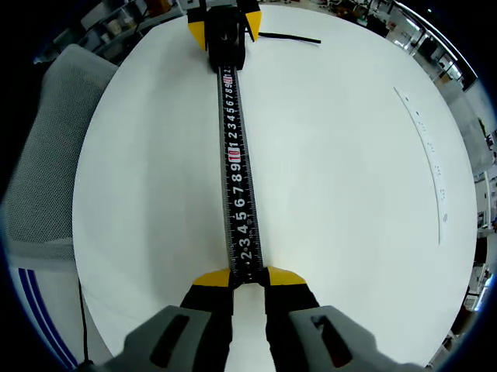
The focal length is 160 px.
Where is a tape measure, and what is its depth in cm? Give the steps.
Position in the image: (241, 213)
Edges: (222, 176), (251, 172)
Apparent span = √((251 − 222)² + (176 − 172)²) = 29 px
True span ≈ 2.2 cm
Distance = focal length × true span ÷ apparent span = 160 × 2.2 ÷ 29 = 12.1 cm
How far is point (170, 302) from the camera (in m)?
0.118
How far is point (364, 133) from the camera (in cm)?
14.9
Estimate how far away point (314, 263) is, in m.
0.125
